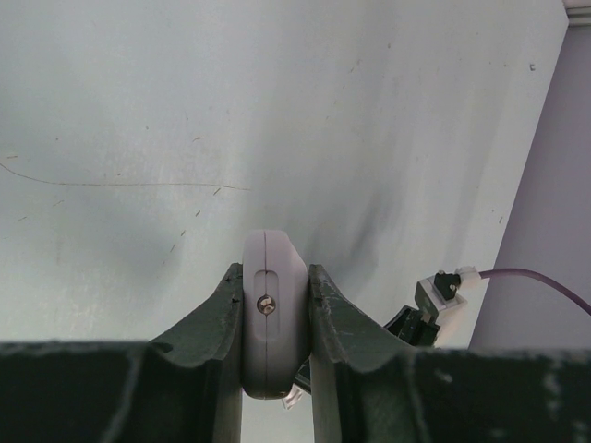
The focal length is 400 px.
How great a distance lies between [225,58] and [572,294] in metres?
0.829

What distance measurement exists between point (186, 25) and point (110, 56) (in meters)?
0.047

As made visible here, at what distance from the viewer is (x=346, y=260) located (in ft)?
1.314

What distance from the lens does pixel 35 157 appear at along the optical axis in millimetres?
178

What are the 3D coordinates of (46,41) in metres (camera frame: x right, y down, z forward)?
(-0.109, -0.079, 0.170)

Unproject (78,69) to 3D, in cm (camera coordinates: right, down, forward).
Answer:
(-10.1, -7.1, 18.2)

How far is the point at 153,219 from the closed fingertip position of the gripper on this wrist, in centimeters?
11.5

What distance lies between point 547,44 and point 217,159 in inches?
28.21

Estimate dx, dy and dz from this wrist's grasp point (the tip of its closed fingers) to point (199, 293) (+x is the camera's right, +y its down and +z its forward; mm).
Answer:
(-61, 31, 122)

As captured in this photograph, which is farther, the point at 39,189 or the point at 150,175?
the point at 150,175

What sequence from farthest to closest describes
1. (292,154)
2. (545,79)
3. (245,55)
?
(545,79), (292,154), (245,55)

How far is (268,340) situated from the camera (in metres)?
0.107

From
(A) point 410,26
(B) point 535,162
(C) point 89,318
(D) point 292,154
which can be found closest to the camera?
(C) point 89,318

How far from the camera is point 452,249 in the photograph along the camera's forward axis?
62.0 cm

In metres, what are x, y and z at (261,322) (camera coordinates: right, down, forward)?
(-0.009, 0.028, 0.109)

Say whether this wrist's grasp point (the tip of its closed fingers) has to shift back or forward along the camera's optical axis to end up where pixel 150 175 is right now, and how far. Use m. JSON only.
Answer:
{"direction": "forward", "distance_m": 0.074}

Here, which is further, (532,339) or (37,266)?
(532,339)

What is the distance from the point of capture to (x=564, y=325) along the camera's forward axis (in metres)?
0.787

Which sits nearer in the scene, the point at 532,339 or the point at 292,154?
the point at 292,154

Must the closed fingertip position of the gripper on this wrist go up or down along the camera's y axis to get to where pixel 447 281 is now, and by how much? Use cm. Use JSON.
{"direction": "down", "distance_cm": 3.7}

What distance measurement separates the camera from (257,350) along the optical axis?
10.7cm

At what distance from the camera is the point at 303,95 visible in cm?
29.4

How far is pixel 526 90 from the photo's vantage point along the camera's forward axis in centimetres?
68.2

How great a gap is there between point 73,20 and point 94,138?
0.175ft

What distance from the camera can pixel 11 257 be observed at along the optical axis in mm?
182

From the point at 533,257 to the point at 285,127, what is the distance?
2.429ft

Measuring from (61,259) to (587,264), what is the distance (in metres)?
0.886
